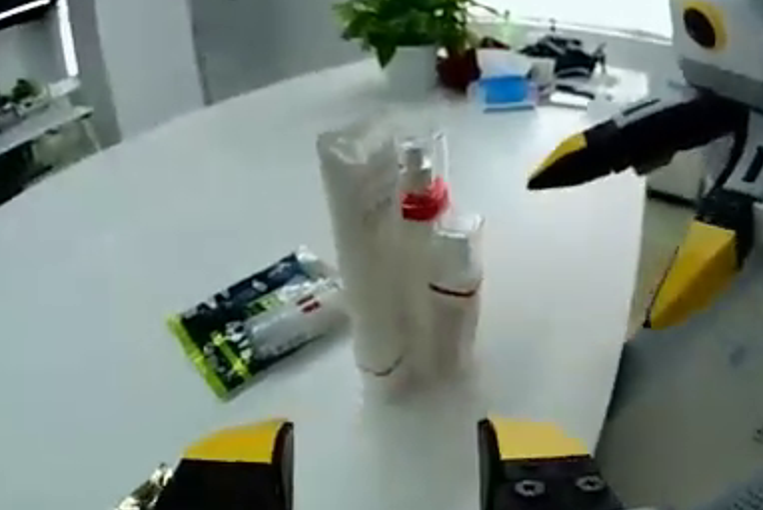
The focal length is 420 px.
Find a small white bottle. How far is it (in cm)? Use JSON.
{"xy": [458, 239], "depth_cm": 22.7}
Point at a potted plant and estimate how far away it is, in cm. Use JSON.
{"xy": [414, 15], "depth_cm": 87.5}
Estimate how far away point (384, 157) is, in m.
0.205
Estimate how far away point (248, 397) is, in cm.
28.5
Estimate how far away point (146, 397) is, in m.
0.283
